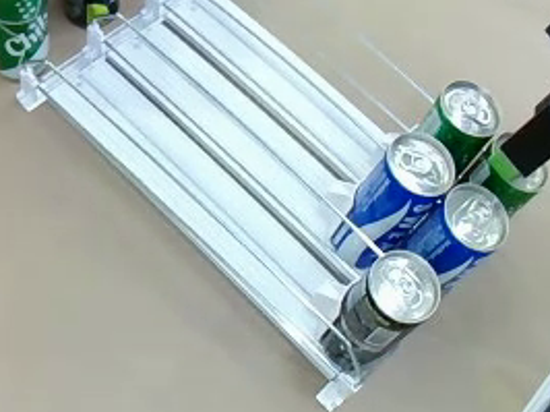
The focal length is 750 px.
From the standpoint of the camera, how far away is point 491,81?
0.791 meters

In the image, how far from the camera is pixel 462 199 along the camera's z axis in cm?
52.3

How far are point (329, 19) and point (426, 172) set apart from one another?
0.300m

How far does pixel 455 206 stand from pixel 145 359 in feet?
0.847

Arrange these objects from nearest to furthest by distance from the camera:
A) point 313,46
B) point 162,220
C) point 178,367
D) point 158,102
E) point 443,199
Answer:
point 443,199, point 178,367, point 162,220, point 158,102, point 313,46

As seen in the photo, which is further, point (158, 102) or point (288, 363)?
point (158, 102)

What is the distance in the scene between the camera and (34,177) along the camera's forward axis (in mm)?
605

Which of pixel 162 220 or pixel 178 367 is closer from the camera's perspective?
pixel 178 367

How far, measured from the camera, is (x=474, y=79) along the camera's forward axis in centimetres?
78.5

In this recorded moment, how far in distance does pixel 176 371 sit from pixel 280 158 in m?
0.214

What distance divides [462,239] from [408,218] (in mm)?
53

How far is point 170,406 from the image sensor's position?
548mm

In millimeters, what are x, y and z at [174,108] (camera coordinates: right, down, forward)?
(-88, -88, 664)

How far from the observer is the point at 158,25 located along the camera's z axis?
2.311 feet

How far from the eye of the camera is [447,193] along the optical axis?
527 millimetres

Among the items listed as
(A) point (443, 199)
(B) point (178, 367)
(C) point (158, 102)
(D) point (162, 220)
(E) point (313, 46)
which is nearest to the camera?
(A) point (443, 199)

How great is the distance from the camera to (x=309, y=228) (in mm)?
640

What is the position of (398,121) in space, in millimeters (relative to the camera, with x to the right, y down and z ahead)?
(121, -84, 727)

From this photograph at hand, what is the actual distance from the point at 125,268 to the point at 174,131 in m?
0.135

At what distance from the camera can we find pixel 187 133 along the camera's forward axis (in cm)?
65.5

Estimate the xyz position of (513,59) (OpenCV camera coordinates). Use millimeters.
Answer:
(274, -169, 818)

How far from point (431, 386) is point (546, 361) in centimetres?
12.7

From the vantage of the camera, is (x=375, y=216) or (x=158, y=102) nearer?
(x=375, y=216)
